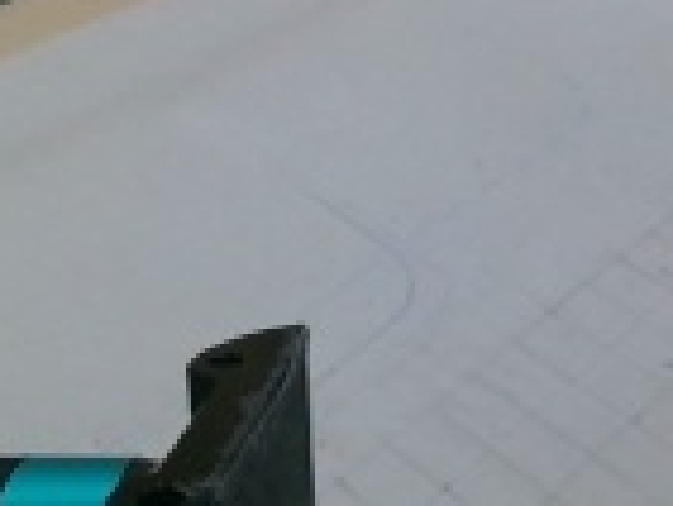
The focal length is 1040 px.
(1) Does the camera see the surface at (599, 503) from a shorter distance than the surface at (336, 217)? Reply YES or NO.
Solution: YES
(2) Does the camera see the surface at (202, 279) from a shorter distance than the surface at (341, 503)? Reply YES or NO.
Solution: NO
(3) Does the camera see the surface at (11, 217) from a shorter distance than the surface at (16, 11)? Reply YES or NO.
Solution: YES
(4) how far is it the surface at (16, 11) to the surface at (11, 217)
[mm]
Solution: ~152mm
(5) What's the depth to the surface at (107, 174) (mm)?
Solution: It's roughly 405mm from the lens.
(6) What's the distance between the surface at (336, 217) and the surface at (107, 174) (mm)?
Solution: ~89mm
